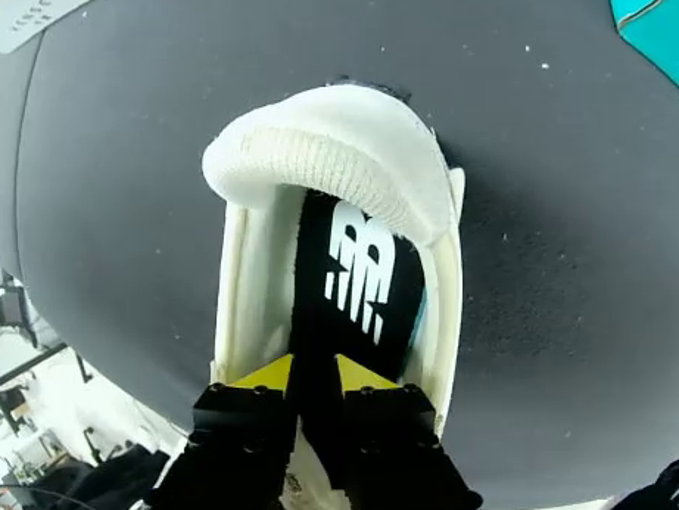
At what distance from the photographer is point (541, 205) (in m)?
0.14

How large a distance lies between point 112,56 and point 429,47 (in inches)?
9.63

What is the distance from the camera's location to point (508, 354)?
0.17m

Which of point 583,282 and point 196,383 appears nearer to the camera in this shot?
point 583,282

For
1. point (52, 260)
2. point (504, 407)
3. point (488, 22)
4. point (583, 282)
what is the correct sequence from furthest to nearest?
point (52, 260)
point (504, 407)
point (583, 282)
point (488, 22)

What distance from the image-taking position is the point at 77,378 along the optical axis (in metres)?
1.54

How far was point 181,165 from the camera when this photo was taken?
177 mm

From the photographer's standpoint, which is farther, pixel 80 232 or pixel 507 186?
pixel 80 232

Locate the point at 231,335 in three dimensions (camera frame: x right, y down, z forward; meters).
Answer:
(-0.036, 0.028, 0.100)

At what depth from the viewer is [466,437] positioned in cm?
18.4

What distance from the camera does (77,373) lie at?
1.52 meters

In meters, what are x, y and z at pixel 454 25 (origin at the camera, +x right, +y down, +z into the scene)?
(0.066, -0.125, 0.129)

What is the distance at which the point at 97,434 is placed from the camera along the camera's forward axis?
5.709 ft

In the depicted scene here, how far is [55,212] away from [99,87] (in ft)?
0.46

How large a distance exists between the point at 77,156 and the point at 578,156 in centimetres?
37.7

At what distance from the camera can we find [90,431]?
5.774 ft

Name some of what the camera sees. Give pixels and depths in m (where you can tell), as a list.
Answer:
- shoe (329,164)
- black insole (352,274): 0.125 m

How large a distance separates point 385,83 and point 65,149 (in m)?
0.29
